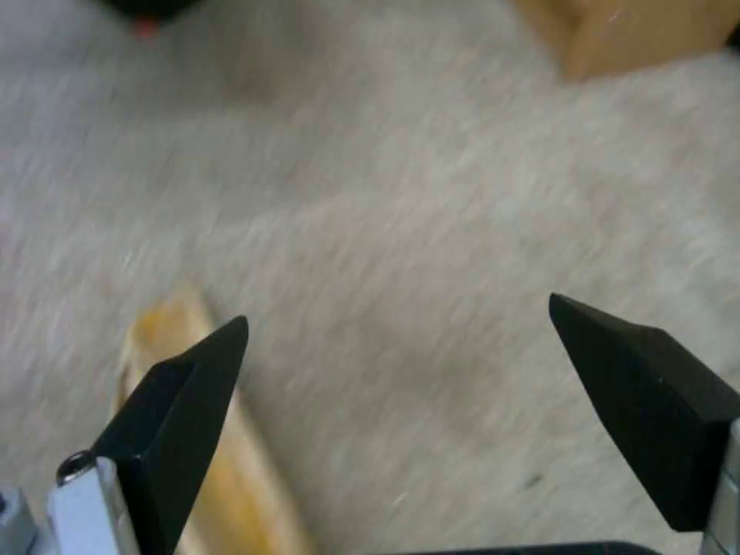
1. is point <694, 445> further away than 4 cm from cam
yes
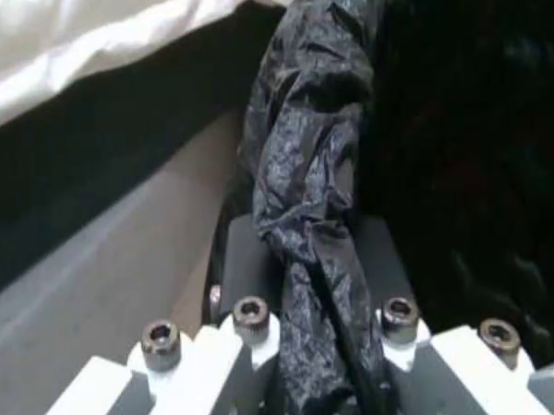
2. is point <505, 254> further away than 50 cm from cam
no
